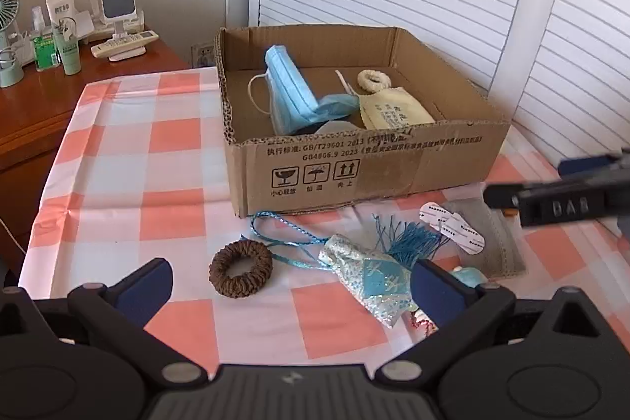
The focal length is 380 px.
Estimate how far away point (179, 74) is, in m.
0.487
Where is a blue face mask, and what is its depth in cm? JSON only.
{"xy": [296, 109], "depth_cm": 33.2}
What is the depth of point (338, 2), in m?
0.753
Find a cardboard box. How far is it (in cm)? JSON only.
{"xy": [274, 173], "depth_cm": 27.4}
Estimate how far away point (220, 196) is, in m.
0.323
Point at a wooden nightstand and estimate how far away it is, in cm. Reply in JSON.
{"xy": [12, 130], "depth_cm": 46.9}
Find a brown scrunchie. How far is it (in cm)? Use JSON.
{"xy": [246, 284], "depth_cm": 24.7}
